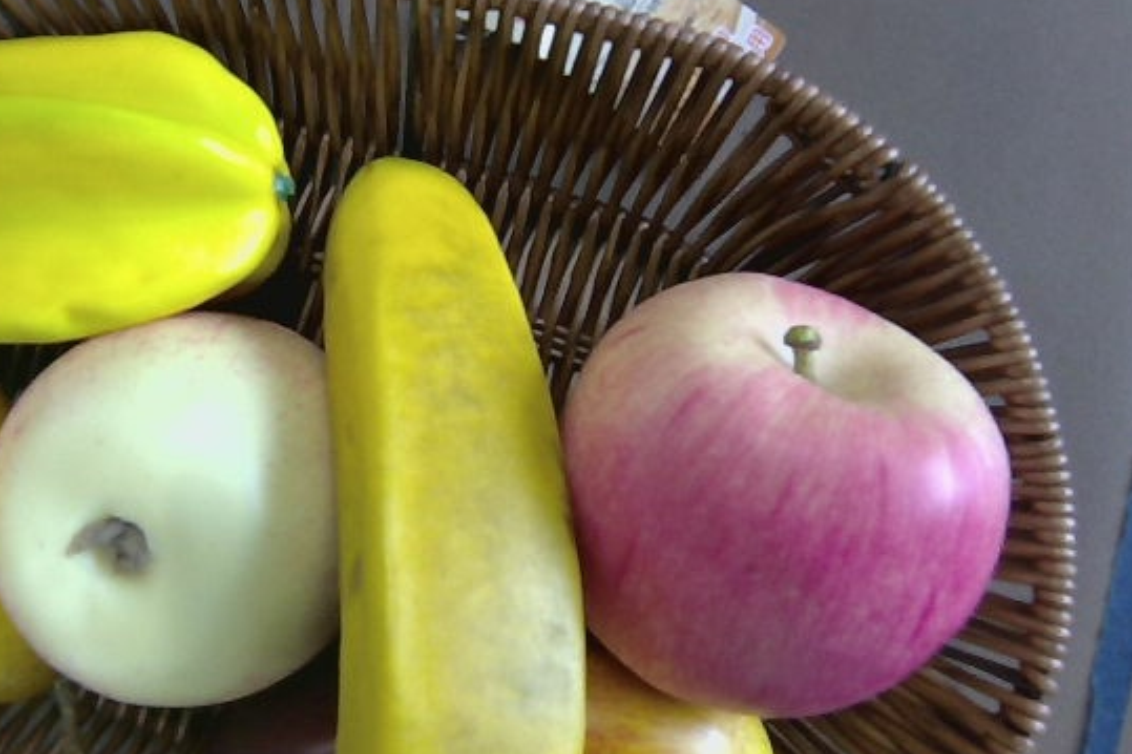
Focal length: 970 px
Q1. Would choosing the red apple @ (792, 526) be an error if the request was for whichever of the red apple and the banana is further left in the image?
A. no B. yes
A1. B

Q2. If one person said the banana is left of the red apple and another said the red apple is left of the banana, which claim would be right, the second claim or the first claim?
A. the first claim B. the second claim
A2. A

